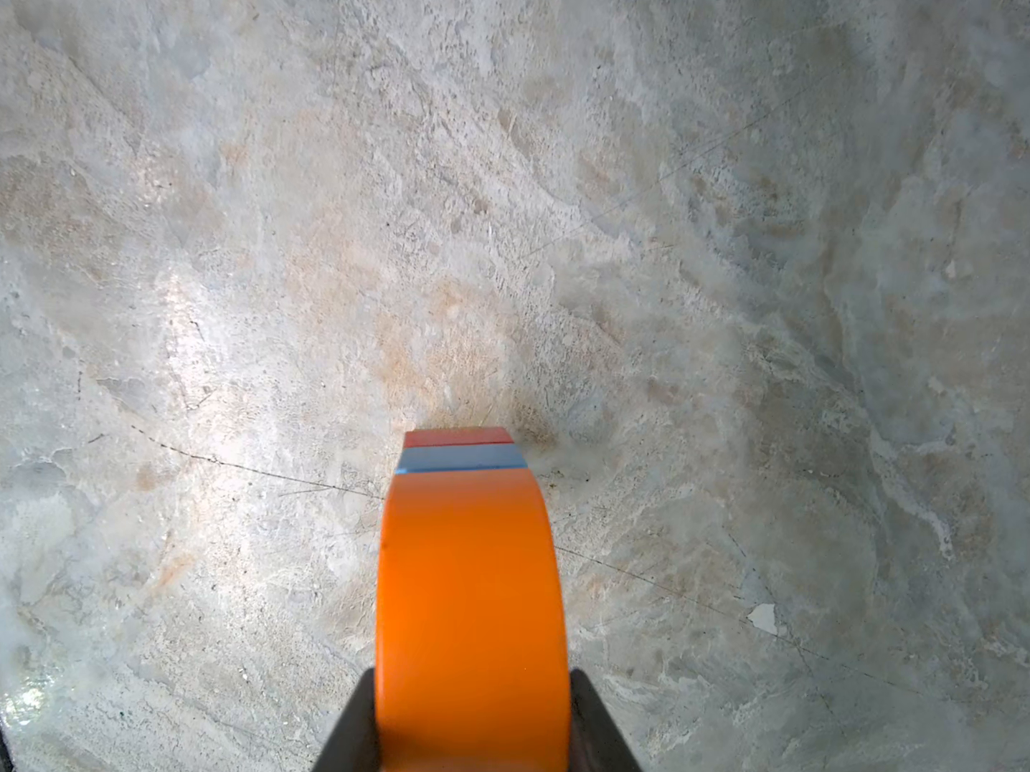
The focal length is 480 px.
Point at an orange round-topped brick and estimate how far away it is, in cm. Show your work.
Position in the image: (470, 598)
Edge pixels: (376, 635), (563, 622)
Span in the image = √((563 − 376)² + (635 − 622)²) = 187 px
Real span ≈ 3.1 cm
Depth = focal length × real span ÷ span in the image = 480 × 3.1 ÷ 187 = 8.0 cm
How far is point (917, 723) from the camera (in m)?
0.29
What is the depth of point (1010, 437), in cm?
26.2
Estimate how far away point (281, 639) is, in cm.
24.2
